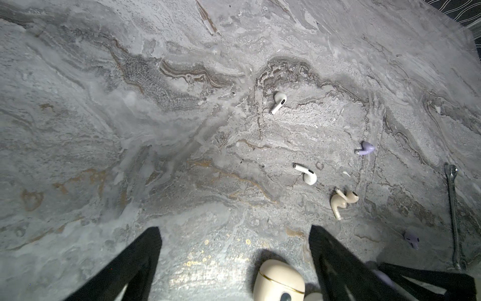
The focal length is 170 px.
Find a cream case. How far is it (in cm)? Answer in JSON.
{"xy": [278, 281], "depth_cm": 16.6}
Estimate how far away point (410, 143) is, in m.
0.319
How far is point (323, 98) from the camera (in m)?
0.266
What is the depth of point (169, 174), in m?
0.173
